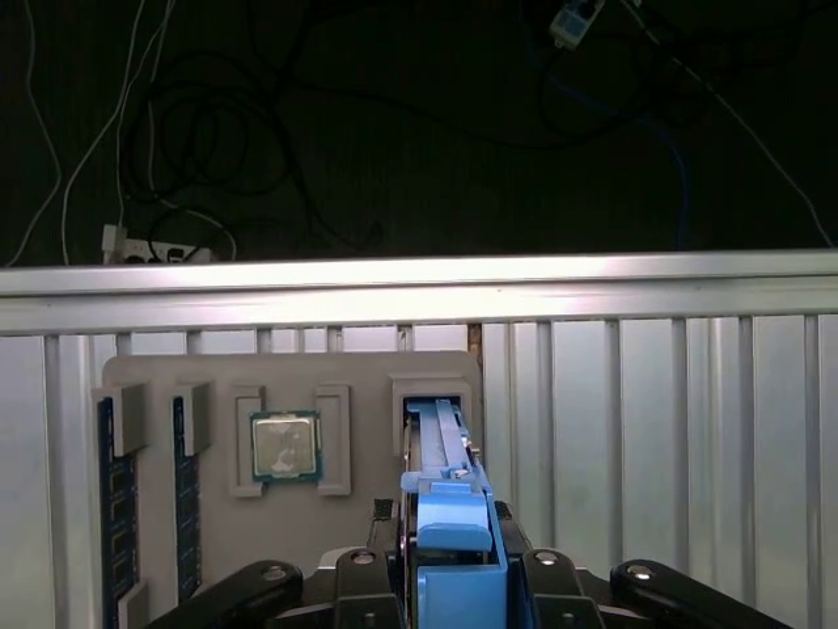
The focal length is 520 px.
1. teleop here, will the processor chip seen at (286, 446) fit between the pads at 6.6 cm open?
Yes
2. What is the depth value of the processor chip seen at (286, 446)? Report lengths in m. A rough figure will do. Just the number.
0.27
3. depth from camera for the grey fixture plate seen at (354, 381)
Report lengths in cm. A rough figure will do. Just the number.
29
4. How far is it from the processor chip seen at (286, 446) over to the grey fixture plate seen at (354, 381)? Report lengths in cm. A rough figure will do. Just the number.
5
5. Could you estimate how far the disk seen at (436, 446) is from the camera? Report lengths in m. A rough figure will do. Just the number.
0.19
